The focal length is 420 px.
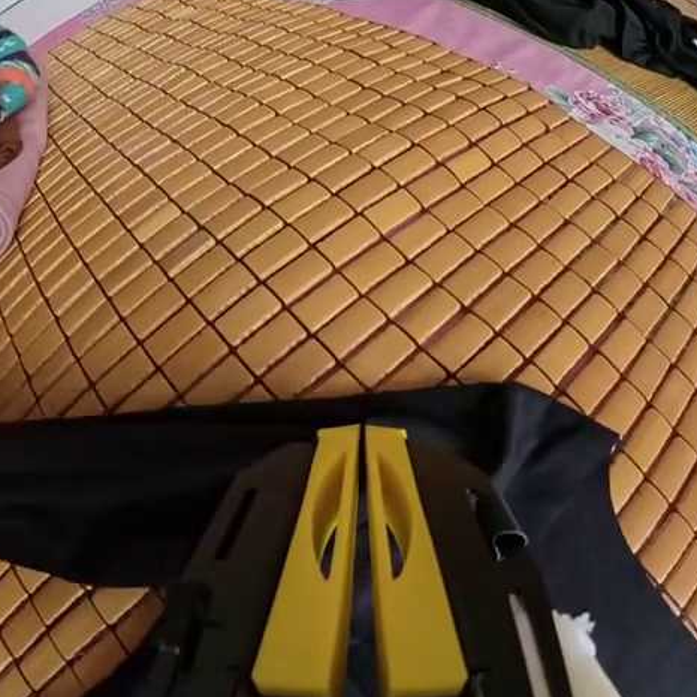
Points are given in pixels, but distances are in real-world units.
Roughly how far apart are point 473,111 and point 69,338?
0.357 m

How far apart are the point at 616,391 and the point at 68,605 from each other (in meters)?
0.351

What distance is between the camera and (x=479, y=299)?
0.826ft

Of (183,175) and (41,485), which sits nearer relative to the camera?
(41,485)

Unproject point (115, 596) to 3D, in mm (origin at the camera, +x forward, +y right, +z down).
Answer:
(185, -133, 132)

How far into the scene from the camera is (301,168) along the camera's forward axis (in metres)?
0.301

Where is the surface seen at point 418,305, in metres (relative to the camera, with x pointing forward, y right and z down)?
(0.251, 0.041, -0.026)

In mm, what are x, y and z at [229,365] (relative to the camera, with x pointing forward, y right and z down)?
(236, -68, 8)

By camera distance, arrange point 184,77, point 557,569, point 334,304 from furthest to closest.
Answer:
point 184,77
point 334,304
point 557,569

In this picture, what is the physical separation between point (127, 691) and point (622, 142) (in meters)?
0.565

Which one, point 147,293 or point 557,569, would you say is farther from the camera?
point 147,293

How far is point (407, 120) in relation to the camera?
12.62 inches

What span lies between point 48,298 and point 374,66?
1.158ft

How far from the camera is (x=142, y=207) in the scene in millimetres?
298

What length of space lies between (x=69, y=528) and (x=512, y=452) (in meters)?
0.252

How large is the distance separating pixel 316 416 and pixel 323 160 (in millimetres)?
194

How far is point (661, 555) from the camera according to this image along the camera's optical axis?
0.173 m

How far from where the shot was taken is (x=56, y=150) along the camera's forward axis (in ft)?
1.181

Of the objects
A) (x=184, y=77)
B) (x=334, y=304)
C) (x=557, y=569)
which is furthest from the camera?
(x=184, y=77)

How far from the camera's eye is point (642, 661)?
14.8 centimetres

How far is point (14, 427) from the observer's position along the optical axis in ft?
0.720

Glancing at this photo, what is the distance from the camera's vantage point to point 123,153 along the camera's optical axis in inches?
13.29

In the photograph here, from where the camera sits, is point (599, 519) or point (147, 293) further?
point (147, 293)
